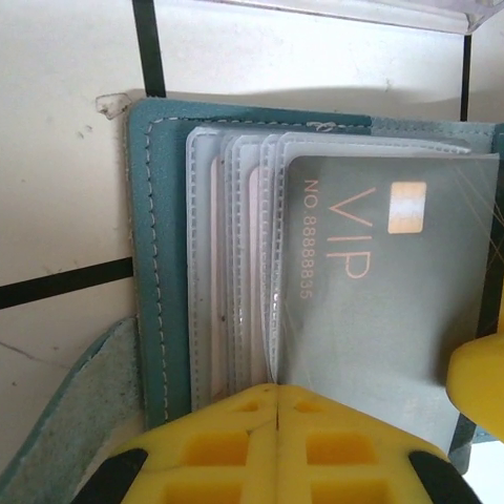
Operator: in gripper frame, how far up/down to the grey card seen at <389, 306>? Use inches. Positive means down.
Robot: -0.8
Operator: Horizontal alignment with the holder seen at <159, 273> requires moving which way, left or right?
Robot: left
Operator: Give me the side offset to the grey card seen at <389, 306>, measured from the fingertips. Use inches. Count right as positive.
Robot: 1.0
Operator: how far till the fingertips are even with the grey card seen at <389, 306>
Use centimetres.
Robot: 0.9
